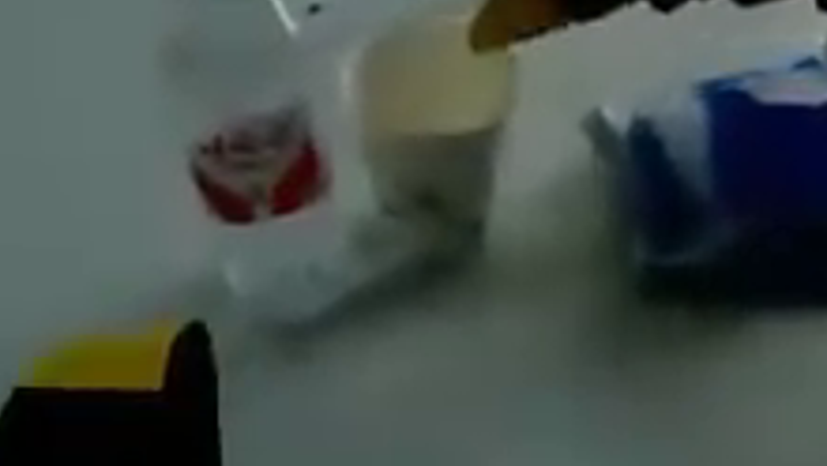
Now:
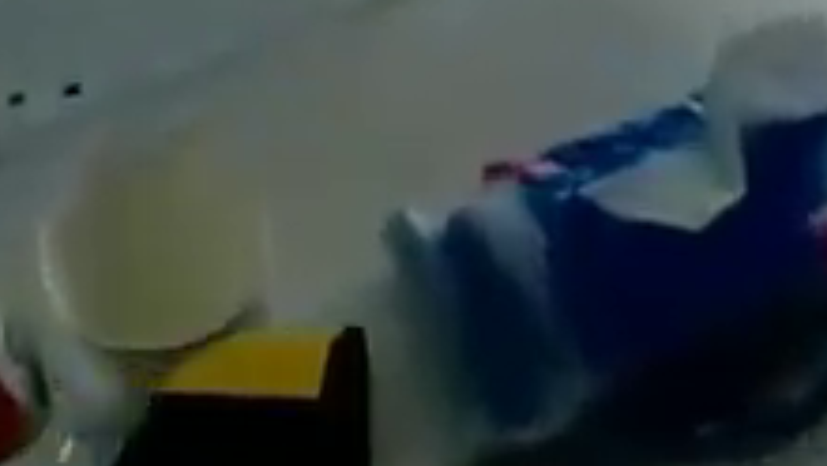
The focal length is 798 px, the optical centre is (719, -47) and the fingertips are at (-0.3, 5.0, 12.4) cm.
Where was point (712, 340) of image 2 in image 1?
[822, 213]
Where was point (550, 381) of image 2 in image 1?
[700, 227]
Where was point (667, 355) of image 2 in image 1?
[786, 220]
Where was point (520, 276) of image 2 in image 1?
[685, 160]
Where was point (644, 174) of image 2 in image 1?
[783, 82]
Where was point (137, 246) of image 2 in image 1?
[415, 84]
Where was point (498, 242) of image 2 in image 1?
[669, 140]
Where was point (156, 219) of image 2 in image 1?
[437, 67]
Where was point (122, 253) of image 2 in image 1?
[402, 88]
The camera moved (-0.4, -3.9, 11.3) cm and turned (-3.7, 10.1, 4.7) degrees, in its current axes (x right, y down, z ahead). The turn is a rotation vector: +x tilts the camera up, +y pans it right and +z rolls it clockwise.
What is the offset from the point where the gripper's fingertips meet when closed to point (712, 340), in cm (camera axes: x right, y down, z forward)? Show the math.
Same point in image 1: (822, 213)
Lens distortion: too large to triangulate
Estimated depth ≈ 25.7 cm
Right of the camera ≈ -0.2 cm
Down from the camera ≈ 13.6 cm
From the fingertips = (right, down, depth) - fingertips = (-0.2, 13.6, 25.7) - (-0.3, 5.0, 12.4) = (0.1, 8.6, 13.3) cm
Between the fingers? no
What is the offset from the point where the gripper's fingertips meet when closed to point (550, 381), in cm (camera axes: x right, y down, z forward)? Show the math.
Same point in image 1: (700, 227)
Lens distortion: too large to triangulate
Estimated depth ≈ 23.8 cm
Right of the camera ≈ -5.7 cm
Down from the camera ≈ 14.5 cm
From the fingertips = (right, down, depth) - fingertips = (-5.7, 14.5, 23.8) - (-0.3, 5.0, 12.4) = (-5.4, 9.5, 11.4) cm
Between the fingers? no
